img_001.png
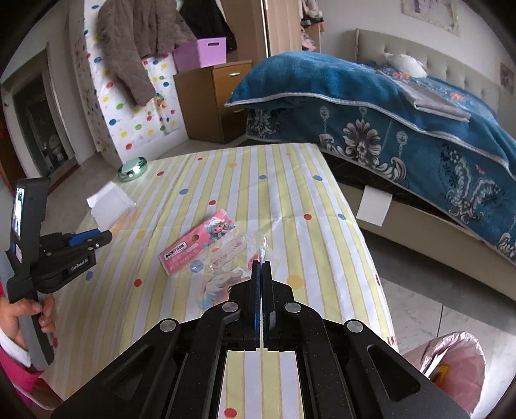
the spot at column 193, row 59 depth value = 94.1cm.
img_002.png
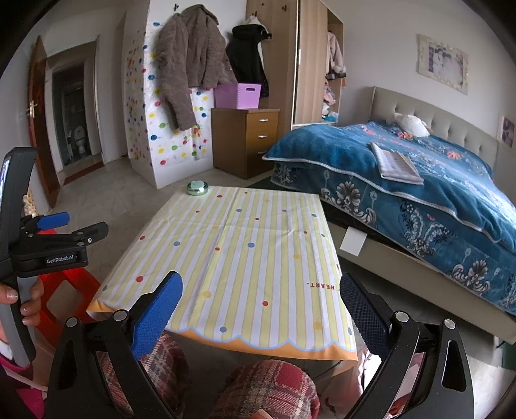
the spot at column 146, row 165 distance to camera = 145.2cm.
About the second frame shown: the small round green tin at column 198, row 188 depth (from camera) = 56.5cm.
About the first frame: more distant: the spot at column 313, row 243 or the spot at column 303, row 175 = The spot at column 303, row 175.
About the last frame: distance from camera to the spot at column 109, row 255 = 88.1cm.
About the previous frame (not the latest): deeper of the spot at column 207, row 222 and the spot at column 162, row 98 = The spot at column 162, row 98.
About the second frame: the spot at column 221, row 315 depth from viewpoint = 27.2cm.
